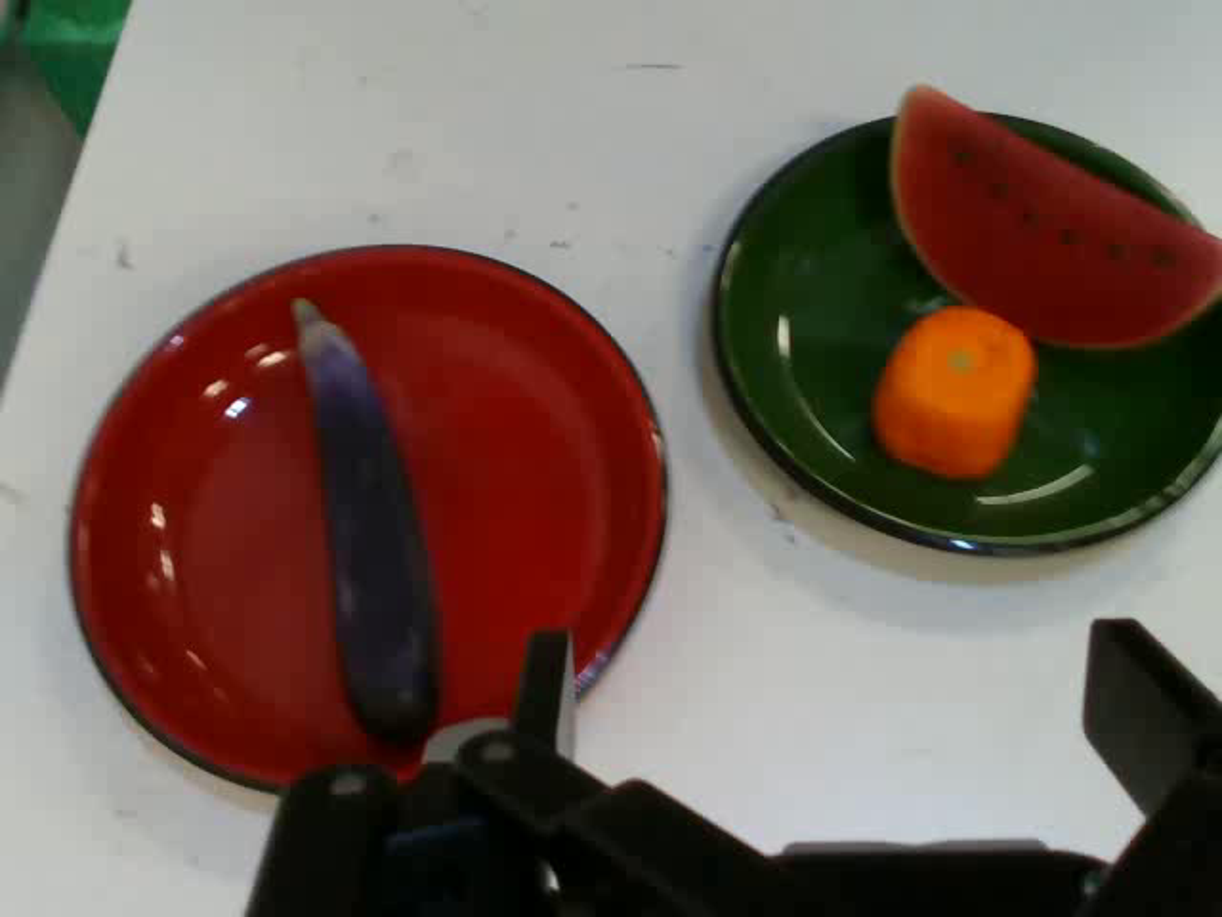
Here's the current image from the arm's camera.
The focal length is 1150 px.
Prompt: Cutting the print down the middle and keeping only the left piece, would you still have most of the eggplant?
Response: Yes.

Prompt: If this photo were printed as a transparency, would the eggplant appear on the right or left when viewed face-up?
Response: Left.

